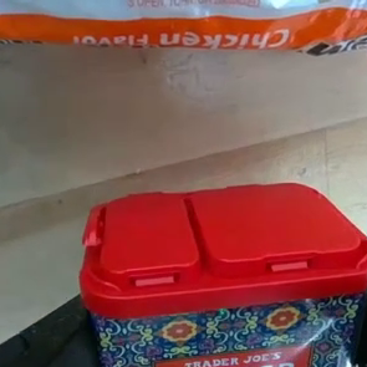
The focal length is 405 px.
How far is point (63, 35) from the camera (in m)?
0.076
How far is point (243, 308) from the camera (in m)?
0.082
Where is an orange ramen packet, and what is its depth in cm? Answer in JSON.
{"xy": [160, 19], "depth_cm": 7.5}
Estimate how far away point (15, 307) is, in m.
0.132
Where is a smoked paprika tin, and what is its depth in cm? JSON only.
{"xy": [227, 310], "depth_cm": 8.1}
